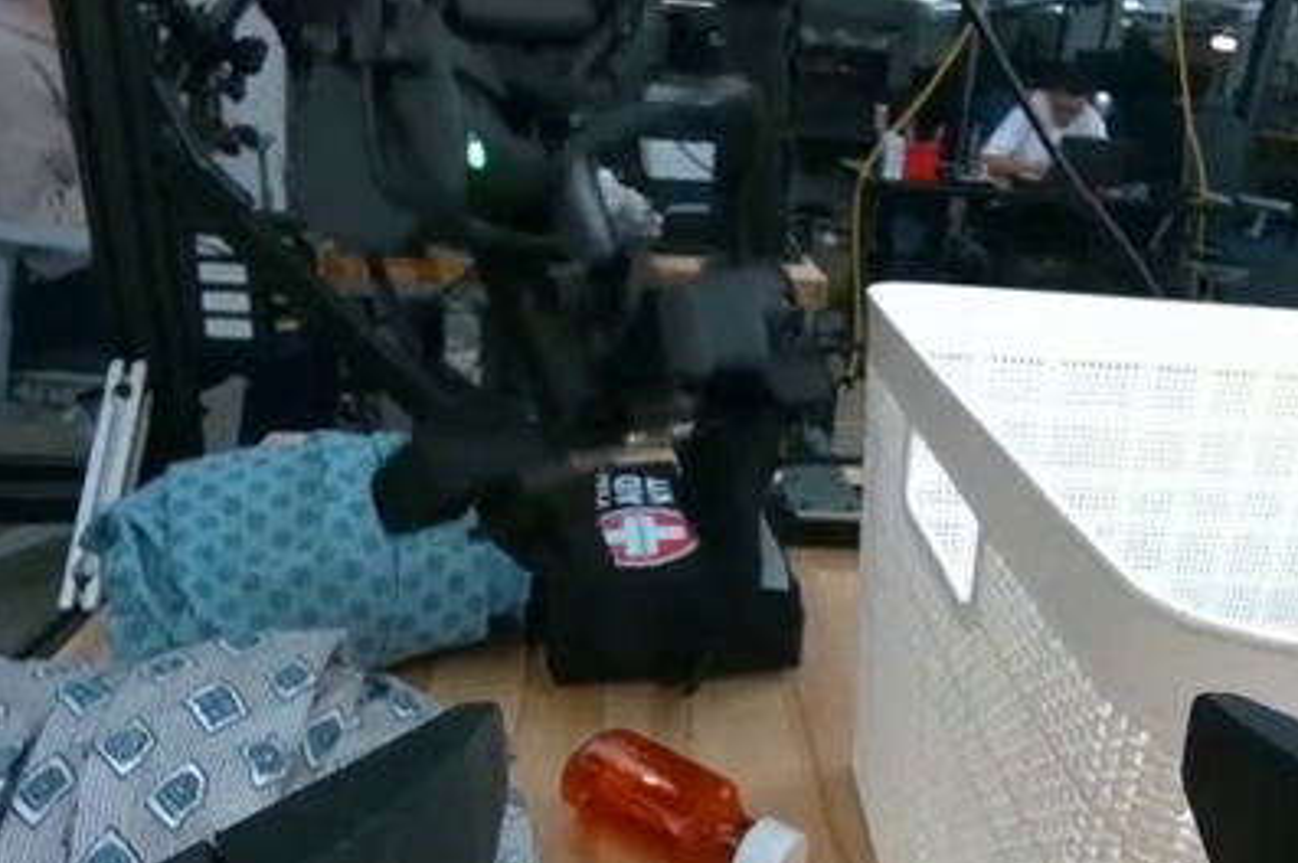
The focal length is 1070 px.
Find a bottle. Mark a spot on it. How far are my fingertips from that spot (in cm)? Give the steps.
Where the fingertips would meet: pixel (879, 763), depth ~ 10.9 cm
Bottle: pixel (635, 786), depth ~ 43.3 cm
Ahead = object depth - fingertip depth = 43.3 - 10.9 = 32.4 cm
Right of the fingertips ~ -6.7 cm
Down from the fingertips ~ 6.4 cm
Distance = sqrt(ahead**2 + right**2 + down**2) = sqrt(32.4**2 + (-6.7)**2 + 6.4**2) = 33.7 cm
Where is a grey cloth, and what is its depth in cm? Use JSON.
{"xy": [11, 779], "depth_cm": 29.9}
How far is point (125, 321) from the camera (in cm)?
60.1
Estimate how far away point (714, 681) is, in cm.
55.8
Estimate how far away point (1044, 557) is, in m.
0.223
